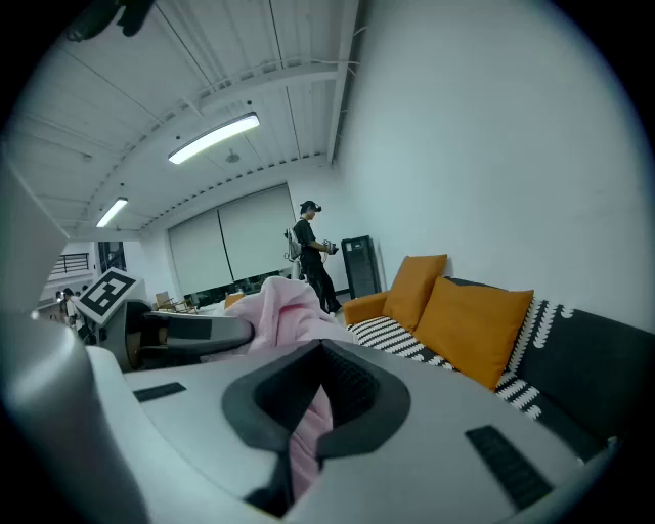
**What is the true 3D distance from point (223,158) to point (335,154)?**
6.6 ft.

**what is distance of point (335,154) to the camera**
8.7 ft.

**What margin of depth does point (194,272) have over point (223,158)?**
3.6 ft.

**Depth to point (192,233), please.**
9.7 ft.

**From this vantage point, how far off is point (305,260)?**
6.7 ft.

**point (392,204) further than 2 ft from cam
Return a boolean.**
True

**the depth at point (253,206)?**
9.8 ft.

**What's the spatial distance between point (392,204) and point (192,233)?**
13.4 ft.

